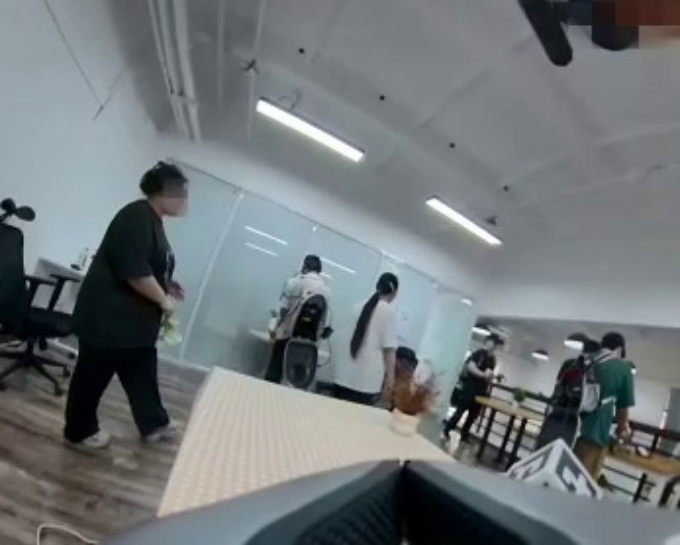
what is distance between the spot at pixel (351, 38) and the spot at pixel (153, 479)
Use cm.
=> The distance is about 387 centimeters.
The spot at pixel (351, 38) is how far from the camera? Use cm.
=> 267 centimeters.
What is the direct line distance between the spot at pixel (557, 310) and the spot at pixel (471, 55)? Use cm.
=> Around 345 centimeters.
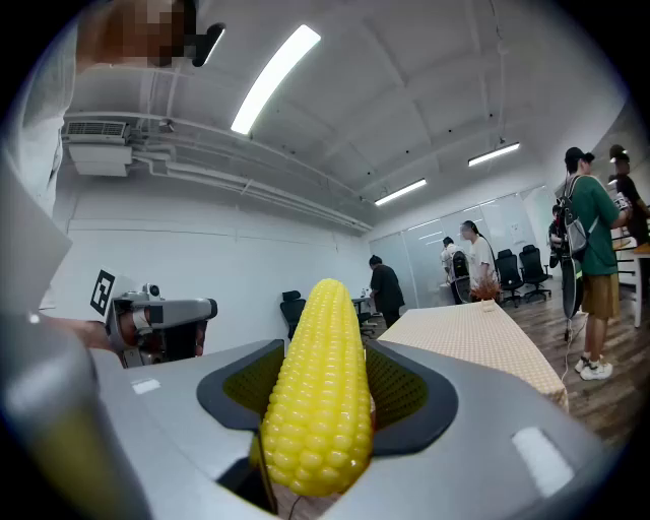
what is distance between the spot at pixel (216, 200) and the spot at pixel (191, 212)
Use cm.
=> The distance is about 46 centimeters.
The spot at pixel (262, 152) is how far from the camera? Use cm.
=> 230 centimeters.
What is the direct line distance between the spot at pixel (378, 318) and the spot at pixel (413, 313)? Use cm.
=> Around 320 centimeters.
